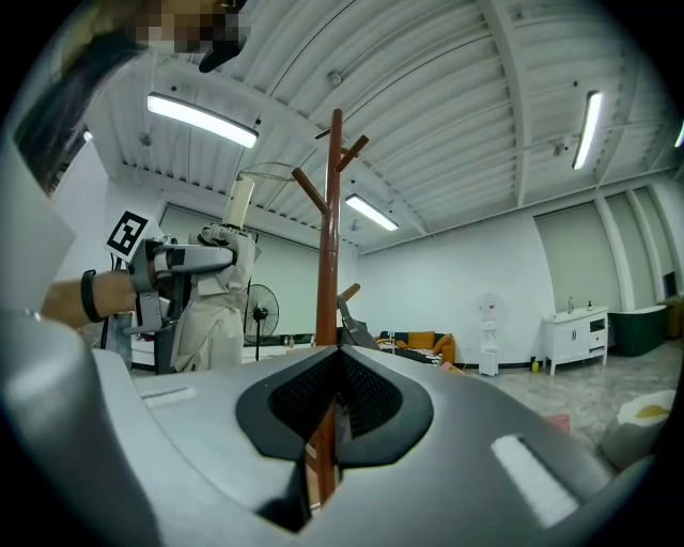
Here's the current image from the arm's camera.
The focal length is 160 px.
the surface at <231, 161> camera distance: 162 cm
the surface at <307, 171> observed depth: 191 cm
depth of the surface at <453, 251>: 269 cm
estimated depth of the surface at <228, 244>: 17 cm
distant one of the surface at <435, 266>, the surface at <359, 312>: The surface at <359, 312>
depth of the surface at <286, 235>: 306 cm
